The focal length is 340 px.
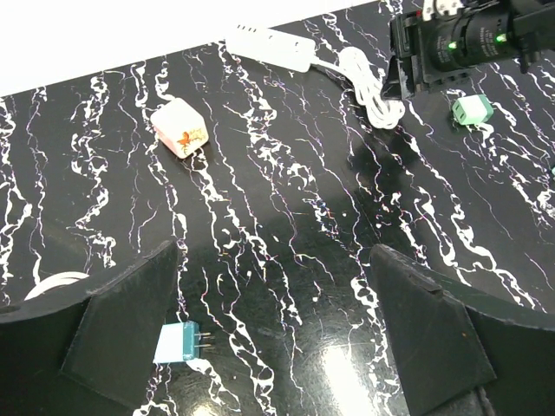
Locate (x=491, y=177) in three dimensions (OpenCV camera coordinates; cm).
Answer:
(31.8, -5.1, 50.2)

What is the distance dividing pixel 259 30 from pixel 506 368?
646mm

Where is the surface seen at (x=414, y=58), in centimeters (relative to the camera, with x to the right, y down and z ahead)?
(16.7, -18.9, 41.4)

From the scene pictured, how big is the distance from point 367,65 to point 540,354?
57.6 cm

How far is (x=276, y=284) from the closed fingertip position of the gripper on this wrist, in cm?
29.3

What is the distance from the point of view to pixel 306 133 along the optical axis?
0.537 metres

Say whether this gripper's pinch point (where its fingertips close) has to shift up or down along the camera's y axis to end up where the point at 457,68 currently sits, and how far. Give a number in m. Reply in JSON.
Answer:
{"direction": "up", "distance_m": 0.186}

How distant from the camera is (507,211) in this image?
0.477 meters

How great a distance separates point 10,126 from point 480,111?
752 mm

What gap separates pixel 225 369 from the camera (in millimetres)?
390

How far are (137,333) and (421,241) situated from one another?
42.3cm

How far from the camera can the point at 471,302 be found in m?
0.085

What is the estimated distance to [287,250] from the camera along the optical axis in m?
0.452

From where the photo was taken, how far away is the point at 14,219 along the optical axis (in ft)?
1.548

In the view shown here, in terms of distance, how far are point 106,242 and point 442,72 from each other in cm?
48.8

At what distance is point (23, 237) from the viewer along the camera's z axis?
460mm

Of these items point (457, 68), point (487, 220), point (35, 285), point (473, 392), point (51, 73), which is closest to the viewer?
point (473, 392)

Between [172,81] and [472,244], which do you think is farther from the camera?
[172,81]

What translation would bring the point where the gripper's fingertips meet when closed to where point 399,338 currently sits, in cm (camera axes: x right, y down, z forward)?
(4.4, 2.5, -3.1)

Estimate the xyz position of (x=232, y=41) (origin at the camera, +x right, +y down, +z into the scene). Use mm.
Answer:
(-84, -310, 612)

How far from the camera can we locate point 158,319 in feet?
0.420

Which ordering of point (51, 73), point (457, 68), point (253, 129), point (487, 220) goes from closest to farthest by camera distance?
1. point (457, 68)
2. point (487, 220)
3. point (253, 129)
4. point (51, 73)

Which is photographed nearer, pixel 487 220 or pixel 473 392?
pixel 473 392

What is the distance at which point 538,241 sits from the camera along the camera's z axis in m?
0.458

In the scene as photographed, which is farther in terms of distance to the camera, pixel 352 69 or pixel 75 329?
pixel 352 69

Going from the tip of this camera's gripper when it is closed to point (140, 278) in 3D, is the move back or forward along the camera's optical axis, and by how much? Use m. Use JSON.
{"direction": "back", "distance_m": 0.038}

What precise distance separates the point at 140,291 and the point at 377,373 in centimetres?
35.7
